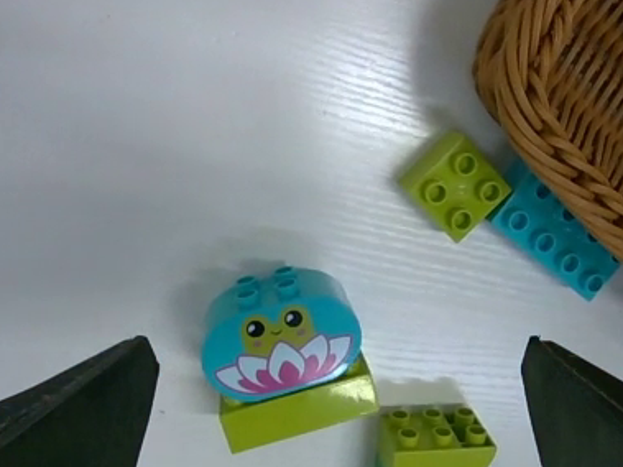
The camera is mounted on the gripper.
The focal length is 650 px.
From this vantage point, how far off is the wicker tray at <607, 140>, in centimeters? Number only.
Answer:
27.5
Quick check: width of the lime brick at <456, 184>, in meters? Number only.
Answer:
0.038
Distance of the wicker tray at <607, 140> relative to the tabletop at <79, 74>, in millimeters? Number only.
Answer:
212
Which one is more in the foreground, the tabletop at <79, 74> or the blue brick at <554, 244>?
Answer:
tabletop
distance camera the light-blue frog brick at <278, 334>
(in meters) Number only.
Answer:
0.250
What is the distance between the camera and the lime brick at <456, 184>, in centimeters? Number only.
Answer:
25.8
